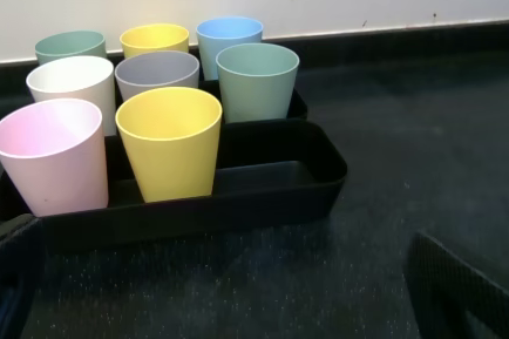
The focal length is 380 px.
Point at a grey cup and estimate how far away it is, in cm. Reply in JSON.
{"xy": [157, 69], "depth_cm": 36.9}
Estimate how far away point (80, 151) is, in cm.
24.9
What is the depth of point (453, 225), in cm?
28.4
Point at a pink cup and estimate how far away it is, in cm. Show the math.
Pixel: (47, 137)
Opposite edges: (42, 102), (57, 213)
Apparent size = √((57 - 42)² + (213 - 102)²) = 112 px
Actual size ≈ 8.6 cm
Distance from the camera = focal length × actual size / apparent size = 380 × 8.6 / 112 = 29.2 cm
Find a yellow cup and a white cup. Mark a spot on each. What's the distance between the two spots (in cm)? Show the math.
Yellow cup: at (168, 120), depth ≈ 30.2 cm
White cup: at (76, 76), depth ≈ 35.2 cm
Offset in the image plane ≈ 9.9 cm
Depth offset = 35.2 - 30.2 = 5.0 cm
Straight-line distance = √(offset in the image plane² + depth offset²) = √(9.9² + 5.0²) = 11.1 cm
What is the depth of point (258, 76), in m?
0.322
